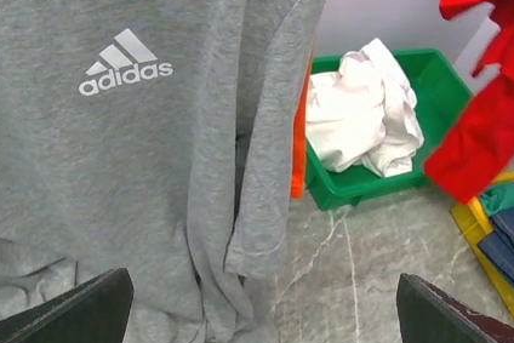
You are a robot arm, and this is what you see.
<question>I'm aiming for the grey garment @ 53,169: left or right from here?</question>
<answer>left</answer>
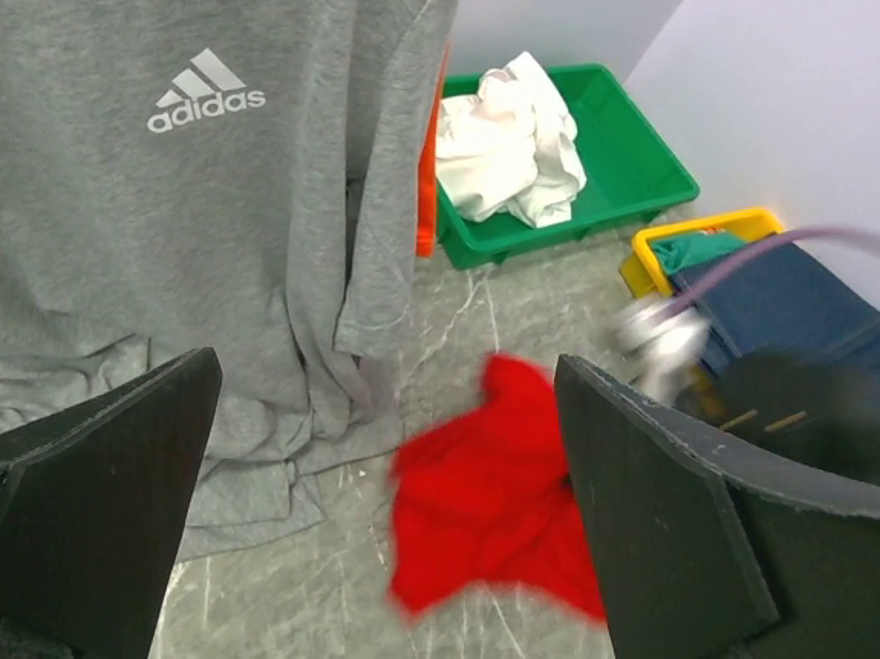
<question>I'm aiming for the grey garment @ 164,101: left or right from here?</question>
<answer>left</answer>
